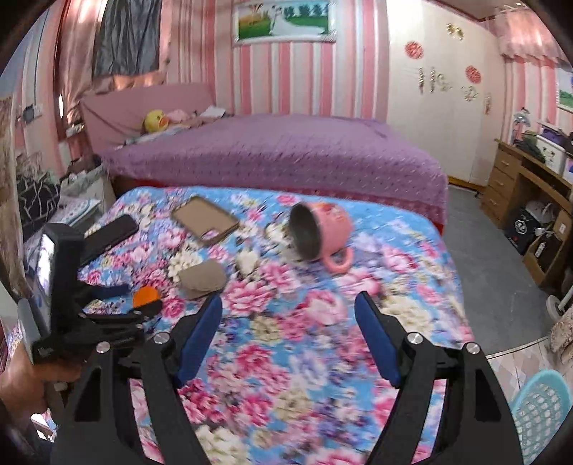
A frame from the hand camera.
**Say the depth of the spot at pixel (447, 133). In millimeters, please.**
1679 millimeters.

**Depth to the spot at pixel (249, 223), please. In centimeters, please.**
35.8 centimeters.

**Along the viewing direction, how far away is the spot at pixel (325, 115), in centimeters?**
242.8 centimeters.

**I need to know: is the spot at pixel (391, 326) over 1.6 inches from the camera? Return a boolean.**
True

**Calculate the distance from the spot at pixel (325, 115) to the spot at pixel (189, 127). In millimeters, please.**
1627 millimeters.

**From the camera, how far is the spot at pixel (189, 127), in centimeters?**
167.9 centimeters.

